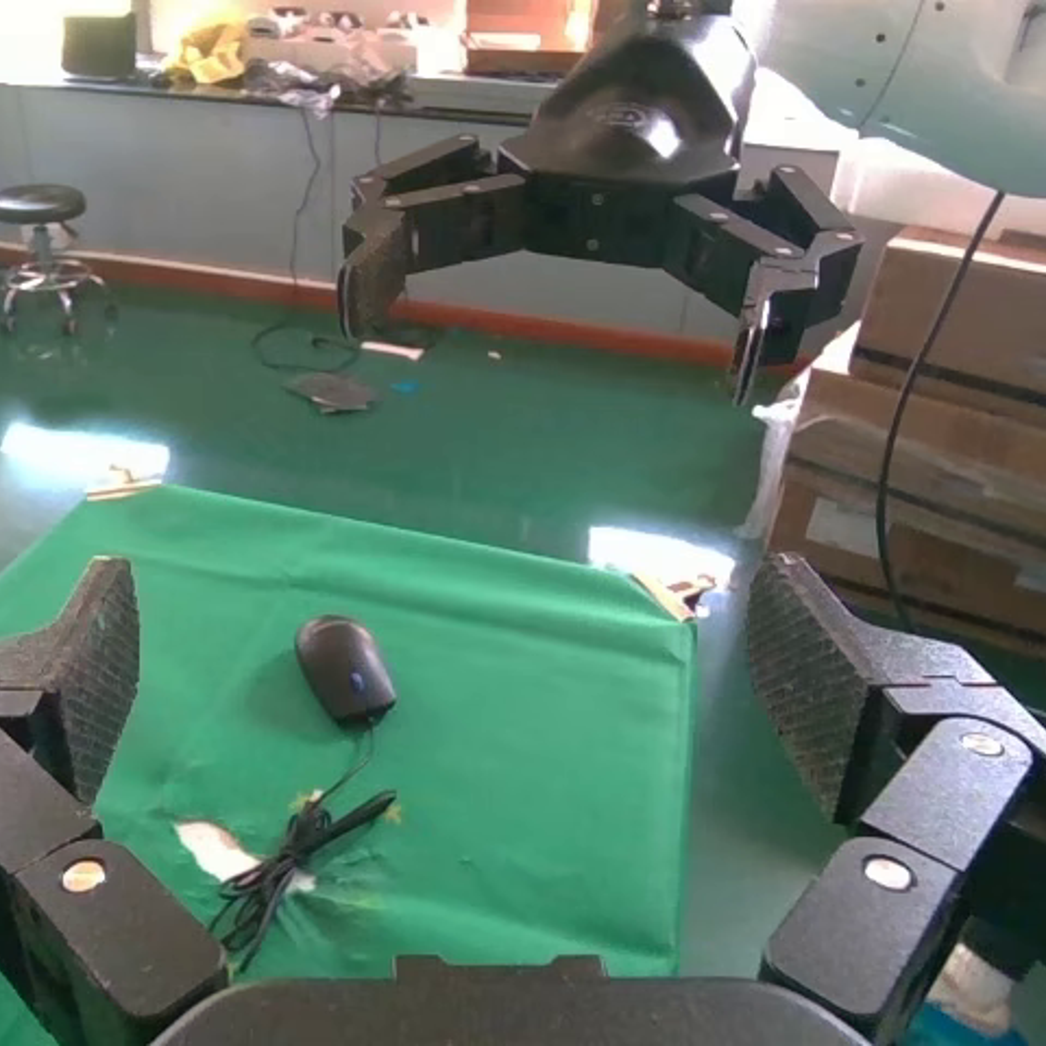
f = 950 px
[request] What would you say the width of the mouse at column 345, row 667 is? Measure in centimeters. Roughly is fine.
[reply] around 6 centimeters
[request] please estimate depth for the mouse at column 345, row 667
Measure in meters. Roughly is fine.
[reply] around 0.72 meters
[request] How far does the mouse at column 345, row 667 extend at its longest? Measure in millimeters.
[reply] around 95 millimeters
